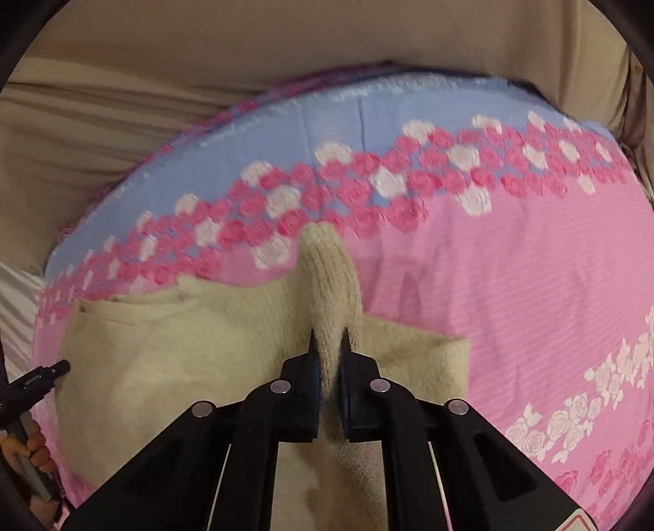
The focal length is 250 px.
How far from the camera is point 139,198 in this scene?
1.060 ft

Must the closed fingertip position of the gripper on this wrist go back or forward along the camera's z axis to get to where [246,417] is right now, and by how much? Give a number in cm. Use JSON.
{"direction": "back", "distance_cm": 6.7}

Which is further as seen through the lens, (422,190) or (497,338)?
(422,190)

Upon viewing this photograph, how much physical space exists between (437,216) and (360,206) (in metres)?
0.069

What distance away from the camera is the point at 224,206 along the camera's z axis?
259mm

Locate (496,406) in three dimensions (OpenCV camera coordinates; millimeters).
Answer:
(118, 92, 131)

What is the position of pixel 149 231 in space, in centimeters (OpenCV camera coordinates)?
(-24.3, -5.9, 28.0)

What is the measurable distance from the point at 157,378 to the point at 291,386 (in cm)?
16.2

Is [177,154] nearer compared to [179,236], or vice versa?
[179,236]

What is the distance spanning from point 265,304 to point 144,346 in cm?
13.0

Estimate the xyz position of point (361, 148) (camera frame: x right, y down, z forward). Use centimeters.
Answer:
(3.6, -13.5, 24.6)

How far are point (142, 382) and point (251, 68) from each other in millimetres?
417

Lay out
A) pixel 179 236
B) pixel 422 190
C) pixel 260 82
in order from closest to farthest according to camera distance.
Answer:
pixel 422 190, pixel 179 236, pixel 260 82

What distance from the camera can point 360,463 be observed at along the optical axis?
0.097 m

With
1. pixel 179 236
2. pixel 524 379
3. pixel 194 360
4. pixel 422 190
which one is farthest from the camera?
pixel 179 236

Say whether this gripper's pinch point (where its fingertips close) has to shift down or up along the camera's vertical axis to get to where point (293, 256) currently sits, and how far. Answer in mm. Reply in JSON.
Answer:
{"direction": "up", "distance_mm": 52}

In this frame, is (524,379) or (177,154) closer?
(524,379)

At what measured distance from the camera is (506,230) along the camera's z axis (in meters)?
0.180

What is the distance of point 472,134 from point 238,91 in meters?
0.362

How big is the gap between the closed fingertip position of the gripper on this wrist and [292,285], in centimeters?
5.7

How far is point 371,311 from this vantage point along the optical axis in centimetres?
18.2

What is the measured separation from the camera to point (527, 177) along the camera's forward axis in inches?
7.55

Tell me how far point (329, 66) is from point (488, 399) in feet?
1.519

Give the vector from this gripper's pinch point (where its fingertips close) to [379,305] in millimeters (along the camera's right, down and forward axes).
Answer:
(36, -14, 53)

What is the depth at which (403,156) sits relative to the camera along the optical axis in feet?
0.761

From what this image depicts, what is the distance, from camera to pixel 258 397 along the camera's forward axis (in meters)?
0.071

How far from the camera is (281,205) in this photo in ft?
0.787
